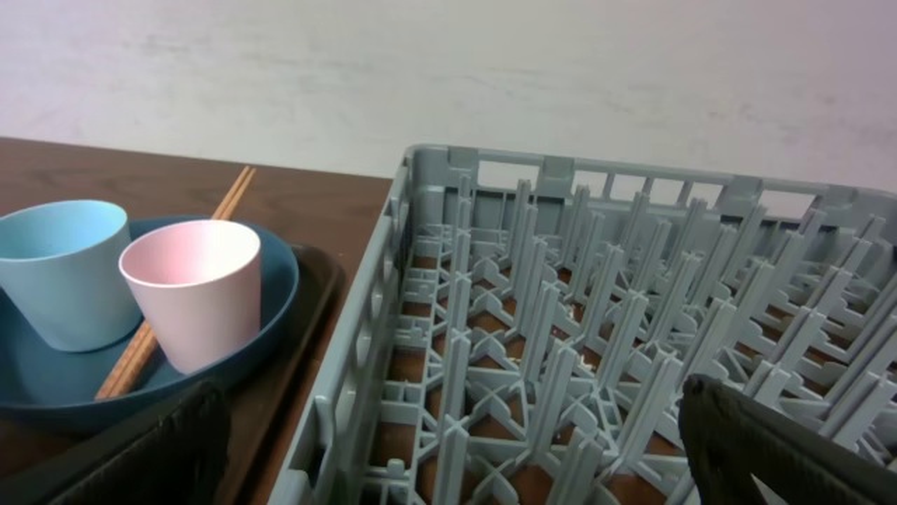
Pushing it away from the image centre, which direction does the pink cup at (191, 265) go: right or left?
Left
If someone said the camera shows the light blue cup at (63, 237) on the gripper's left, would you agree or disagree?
Agree
